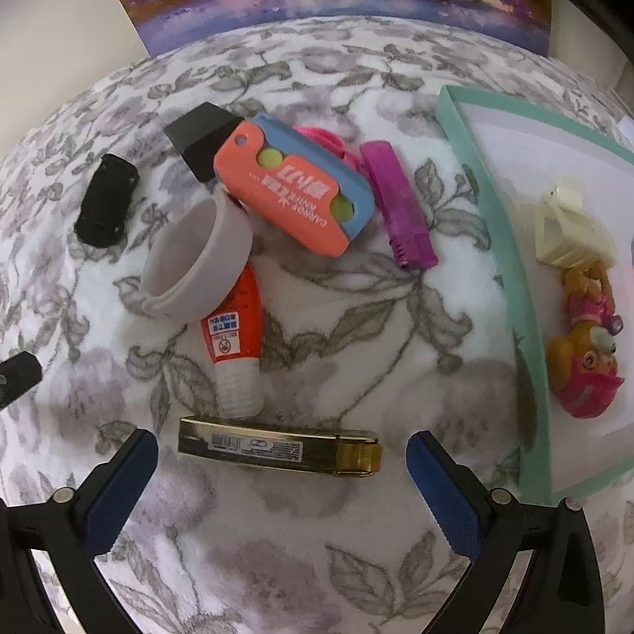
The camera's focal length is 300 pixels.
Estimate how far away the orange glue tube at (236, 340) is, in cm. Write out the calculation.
Physical size ≈ 2.3 cm
Opposite edges: (207, 346), (261, 336)
Size in the image = √((261 - 207)² + (346 - 336)²) = 55 px
Distance = focal length × physical size / size in the image = 300 × 2.3 / 55 = 12.5 cm
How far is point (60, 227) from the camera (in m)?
0.189
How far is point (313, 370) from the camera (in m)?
0.130
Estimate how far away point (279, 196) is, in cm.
11.2
